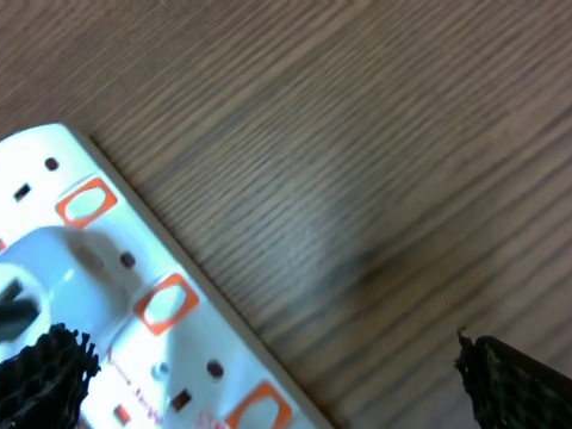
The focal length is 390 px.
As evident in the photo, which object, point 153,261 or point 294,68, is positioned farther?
point 294,68

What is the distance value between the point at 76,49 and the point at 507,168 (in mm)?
214

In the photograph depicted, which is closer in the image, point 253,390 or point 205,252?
point 253,390

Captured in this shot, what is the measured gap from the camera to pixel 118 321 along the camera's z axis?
0.457 feet

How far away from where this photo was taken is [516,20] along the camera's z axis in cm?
16.8

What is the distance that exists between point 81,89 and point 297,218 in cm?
12.8

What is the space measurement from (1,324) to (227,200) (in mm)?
94

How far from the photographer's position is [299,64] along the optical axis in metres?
0.179

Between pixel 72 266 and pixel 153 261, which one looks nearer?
pixel 72 266

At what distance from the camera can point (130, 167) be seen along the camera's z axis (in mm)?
185

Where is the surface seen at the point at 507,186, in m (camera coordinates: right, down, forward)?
(0.092, -0.012, 0.160)

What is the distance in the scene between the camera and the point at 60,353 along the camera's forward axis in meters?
0.081

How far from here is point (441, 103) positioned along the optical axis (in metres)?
0.168

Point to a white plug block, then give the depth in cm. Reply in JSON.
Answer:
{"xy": [48, 280], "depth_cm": 12.3}

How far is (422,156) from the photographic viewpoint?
0.545ft

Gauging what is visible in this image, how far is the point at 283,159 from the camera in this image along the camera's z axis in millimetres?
175

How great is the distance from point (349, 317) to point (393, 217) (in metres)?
0.046

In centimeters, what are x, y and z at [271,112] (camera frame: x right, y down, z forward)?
(-0.7, -4.7, 17.8)
